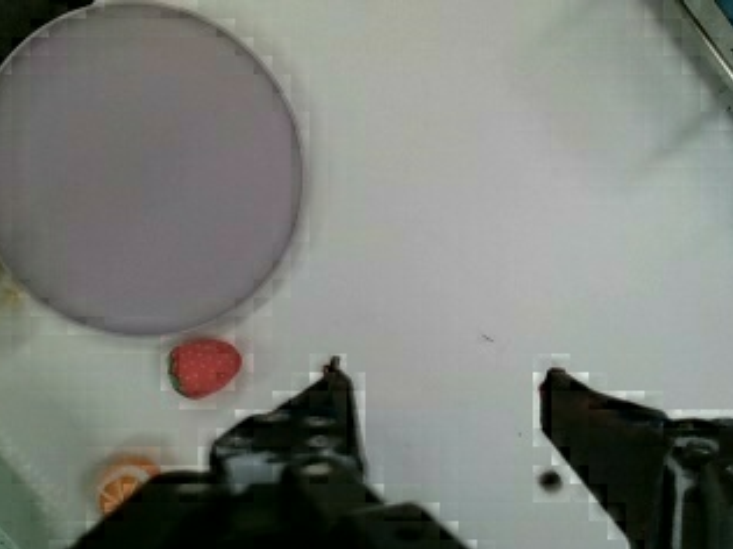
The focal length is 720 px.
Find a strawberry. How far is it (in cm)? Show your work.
Position in the image: (203, 368)
Opposite edges: (168, 368), (240, 368)
Apparent size = 240 - 168 = 72 px
Real size: about 5.0 cm
Depth = focal length * real size / apparent size = 720 * 5.0 / 72 = 50.0 cm
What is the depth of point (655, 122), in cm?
51.8
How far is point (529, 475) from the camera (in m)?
0.50
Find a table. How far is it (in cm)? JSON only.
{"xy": [506, 210], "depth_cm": 51.1}
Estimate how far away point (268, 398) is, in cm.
49.8
